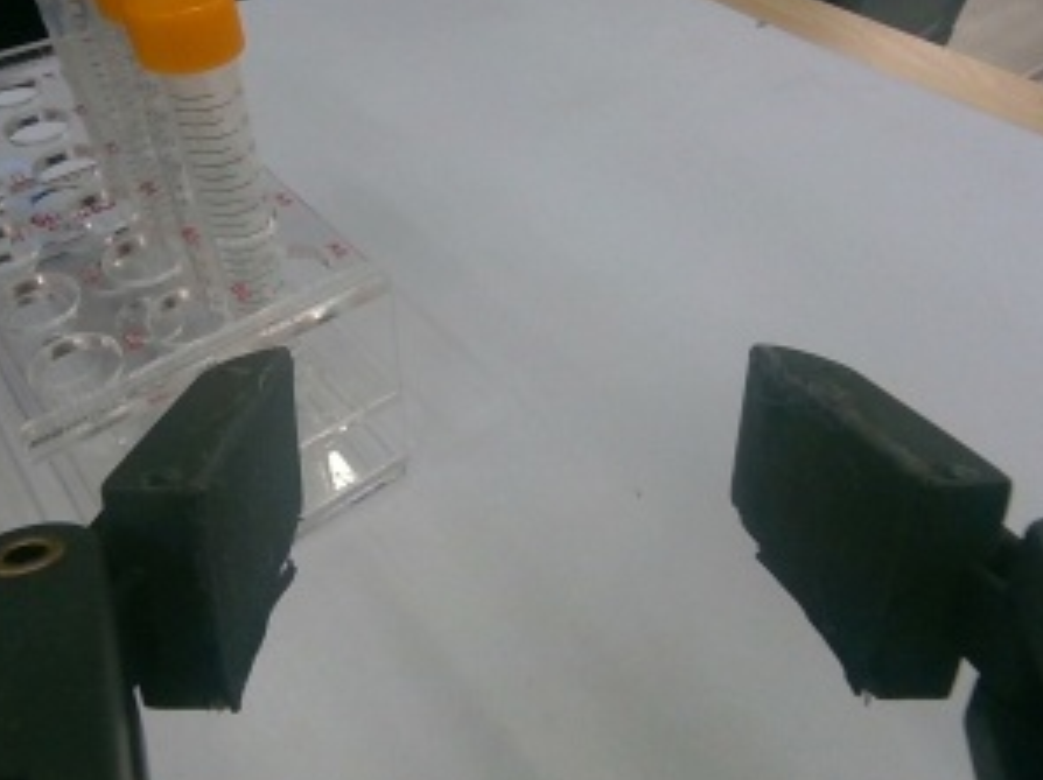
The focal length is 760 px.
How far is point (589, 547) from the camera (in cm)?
20.1
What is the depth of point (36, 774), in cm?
4.8
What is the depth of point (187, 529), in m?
0.070
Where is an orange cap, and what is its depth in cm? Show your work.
Location: (183, 29)
Opposite edges: (127, 31), (239, 31)
Apparent span = 239 - 127 = 112 px
Actual span ≈ 2.0 cm
Distance = focal length × actual span / apparent span = 760 × 2.0 / 112 = 13.6 cm
